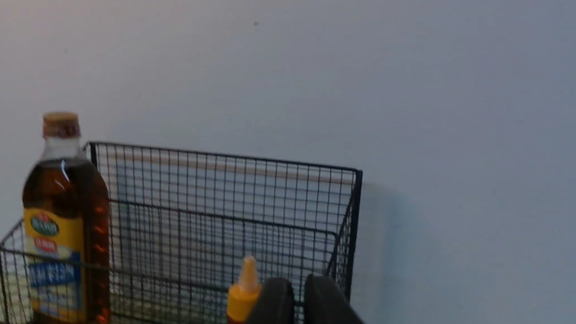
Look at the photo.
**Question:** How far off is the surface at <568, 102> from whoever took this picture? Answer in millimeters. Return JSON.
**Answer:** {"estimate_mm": 526}

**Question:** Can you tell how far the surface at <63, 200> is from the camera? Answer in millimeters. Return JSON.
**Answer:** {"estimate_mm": 523}

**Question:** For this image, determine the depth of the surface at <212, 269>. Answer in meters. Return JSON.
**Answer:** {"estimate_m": 0.723}

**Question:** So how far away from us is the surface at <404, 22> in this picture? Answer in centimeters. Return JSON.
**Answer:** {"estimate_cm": 55.8}

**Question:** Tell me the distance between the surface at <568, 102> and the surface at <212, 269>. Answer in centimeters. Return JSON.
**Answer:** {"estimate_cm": 48.9}

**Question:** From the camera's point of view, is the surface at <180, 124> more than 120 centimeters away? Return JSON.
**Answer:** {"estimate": false}

